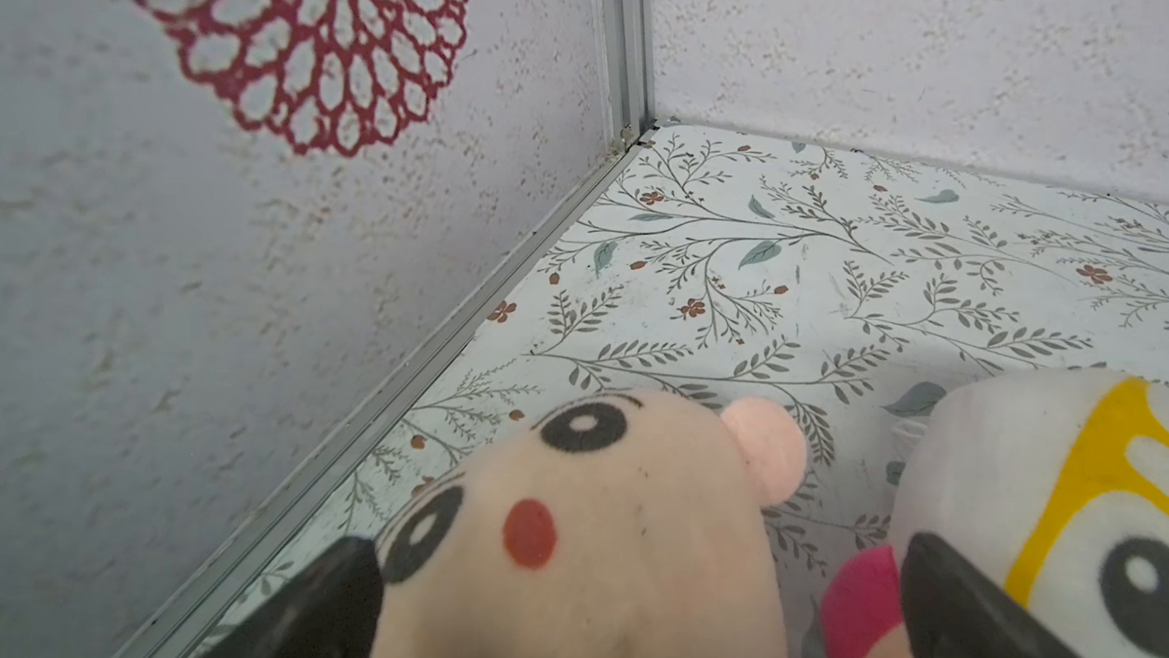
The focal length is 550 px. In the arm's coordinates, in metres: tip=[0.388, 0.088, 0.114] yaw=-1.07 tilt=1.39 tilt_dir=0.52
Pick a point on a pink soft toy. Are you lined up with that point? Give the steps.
Pink soft toy: pixel (584, 635)
Going straight down, the gripper lands at: (660, 612)
Gap right in the image ≈ -0.014 m
Gap up in the image ≈ -0.003 m
Image right, in the arm's axes = (cos(yaw), sin(yaw)) = (cos(-1.07), sin(-1.07)) = (0.480, -0.877)
Image up, in the arm's axes = (-sin(yaw), cos(yaw)) = (0.877, 0.480)
Move = gap right · image right + gap up · image up = -0.014 · (0.480, -0.877) + (-0.003) · (0.877, 0.480) = (-0.009, 0.011) m
Goal = tip + move = (0.388, 0.088) + (-0.009, 0.011) = (0.379, 0.099) m
Distance to move = √((-0.009)² + 0.011²) = 0.014 m
Lined up (within 0.02 m)? 0.014 < 0.02, so yes
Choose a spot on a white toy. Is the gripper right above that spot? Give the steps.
White toy: pixel (1140, 575)
Going straight down, the gripper lands at: (660, 612)
Gap right in the image ≈ 0.099 m
Gap up in the image ≈ 0.008 m
Image right, in the arm's axes = (cos(yaw), sin(yaw)) = (cos(-1.07), sin(-1.07)) = (0.480, -0.877)
Image up, in the arm's axes = (-sin(yaw), cos(yaw)) = (0.877, 0.480)
Move = gap right · image right + gap up · image up = 0.099 · (0.480, -0.877) + 0.008 · (0.877, 0.480) = (0.055, -0.083) m
Goal = tip + move = (0.388, 0.088) + (0.055, -0.083) = (0.443, 0.005) m
Distance to move = √(0.055² + (-0.083)²) = 0.100 m
Lined up (within 0.02 m)? 0.100 ≥ 0.02, so no
